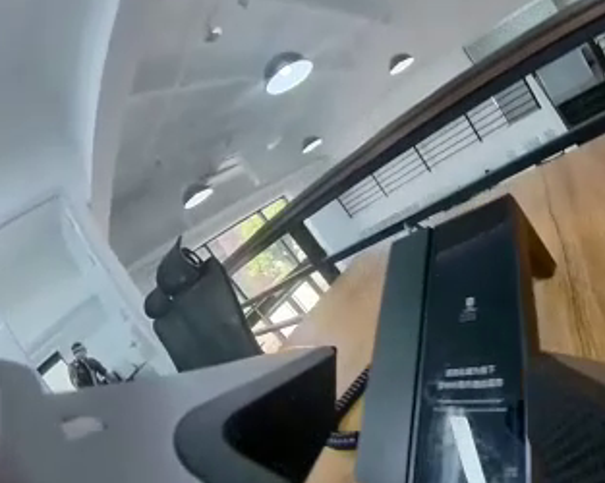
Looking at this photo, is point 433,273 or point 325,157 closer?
point 433,273

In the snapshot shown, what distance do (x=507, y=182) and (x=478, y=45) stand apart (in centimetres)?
646.4

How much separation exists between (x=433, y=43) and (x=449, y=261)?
6644mm

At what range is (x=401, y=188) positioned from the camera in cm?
642.8

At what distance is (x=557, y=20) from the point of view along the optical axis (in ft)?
0.994

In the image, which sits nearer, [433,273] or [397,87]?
[433,273]

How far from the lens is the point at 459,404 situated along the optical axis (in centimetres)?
13.2

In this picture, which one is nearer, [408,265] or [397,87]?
[408,265]

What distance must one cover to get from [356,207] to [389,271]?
708.7 cm

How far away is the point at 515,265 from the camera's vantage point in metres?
0.140

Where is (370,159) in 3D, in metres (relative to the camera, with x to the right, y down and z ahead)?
(0.164, -0.211, 0.723)

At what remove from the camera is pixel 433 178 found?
5894 millimetres

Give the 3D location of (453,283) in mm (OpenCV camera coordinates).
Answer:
(98, 30, 177)

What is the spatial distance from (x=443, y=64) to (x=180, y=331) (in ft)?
20.916

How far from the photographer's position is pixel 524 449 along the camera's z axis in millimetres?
90

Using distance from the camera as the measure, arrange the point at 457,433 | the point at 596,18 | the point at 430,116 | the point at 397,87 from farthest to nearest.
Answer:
1. the point at 397,87
2. the point at 430,116
3. the point at 596,18
4. the point at 457,433

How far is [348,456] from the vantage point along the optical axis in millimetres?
227

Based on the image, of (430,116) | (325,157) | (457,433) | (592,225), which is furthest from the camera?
(325,157)

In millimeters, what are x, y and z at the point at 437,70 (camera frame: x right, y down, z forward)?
(2584, -3657, 5064)

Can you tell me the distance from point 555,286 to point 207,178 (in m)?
6.038

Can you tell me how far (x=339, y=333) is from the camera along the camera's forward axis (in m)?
0.456

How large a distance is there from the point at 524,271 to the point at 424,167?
6.620 m

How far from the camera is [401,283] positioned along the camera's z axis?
8.79 inches
